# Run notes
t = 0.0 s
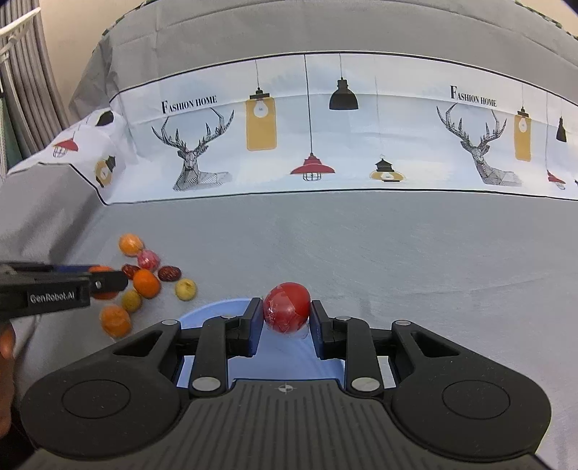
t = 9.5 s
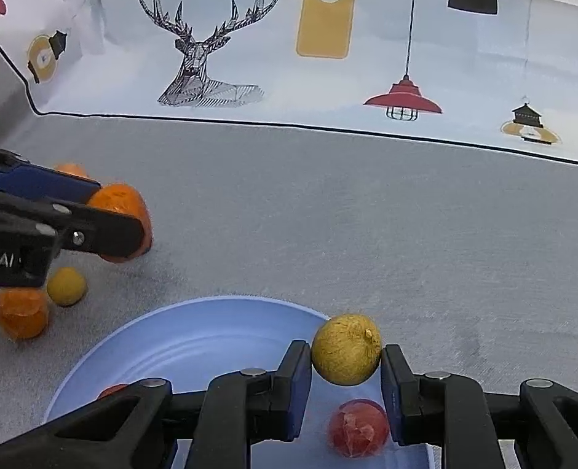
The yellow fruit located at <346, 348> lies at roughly 14 centimeters from the camera.
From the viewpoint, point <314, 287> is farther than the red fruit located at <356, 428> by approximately 10 centimeters.
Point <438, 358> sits 25 centimeters from the camera.
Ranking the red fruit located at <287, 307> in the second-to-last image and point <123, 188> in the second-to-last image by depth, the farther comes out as point <123, 188> in the second-to-last image.
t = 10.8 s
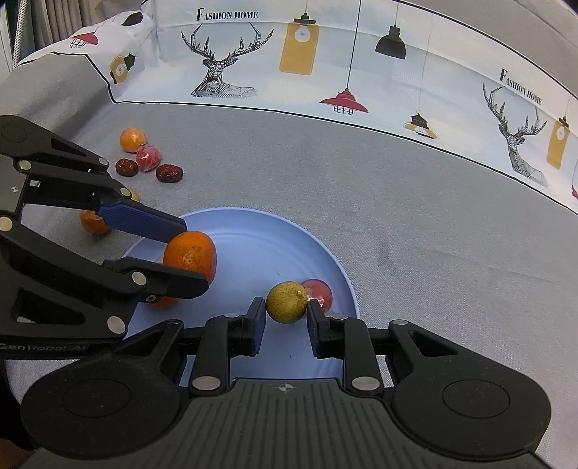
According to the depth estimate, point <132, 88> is 43 centimeters from the camera.
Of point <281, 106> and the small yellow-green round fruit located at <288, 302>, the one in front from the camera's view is the small yellow-green round fruit located at <288, 302>.
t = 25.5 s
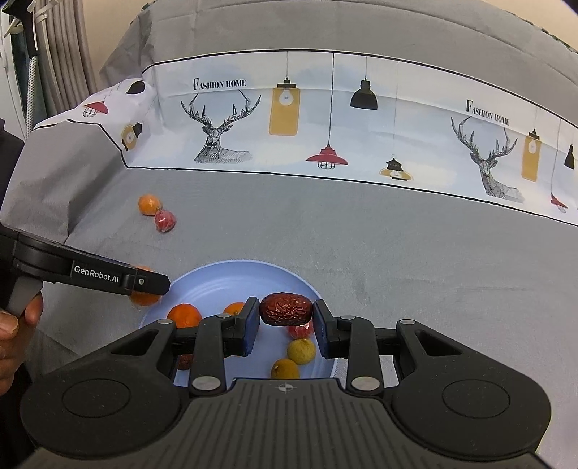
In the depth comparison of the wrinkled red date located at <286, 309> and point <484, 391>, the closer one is point <484, 391>.
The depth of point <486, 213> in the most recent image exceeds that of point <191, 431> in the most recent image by 36 centimeters.
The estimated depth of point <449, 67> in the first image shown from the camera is 39 centimeters.
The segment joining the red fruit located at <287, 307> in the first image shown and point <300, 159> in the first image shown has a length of 42 centimeters.
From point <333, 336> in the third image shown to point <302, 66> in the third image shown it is 49 centimeters.
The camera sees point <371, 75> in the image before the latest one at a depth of 41 centimeters.
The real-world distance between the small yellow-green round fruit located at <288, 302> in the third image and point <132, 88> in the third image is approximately 55 centimeters.
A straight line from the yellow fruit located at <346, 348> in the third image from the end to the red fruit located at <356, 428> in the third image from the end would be 8 centimeters long.
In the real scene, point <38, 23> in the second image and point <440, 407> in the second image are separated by 59 centimeters, point to point.
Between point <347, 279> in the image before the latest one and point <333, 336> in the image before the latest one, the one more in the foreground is point <333, 336> in the image before the latest one.
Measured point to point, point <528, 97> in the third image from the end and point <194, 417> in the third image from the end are 50 centimeters apart.
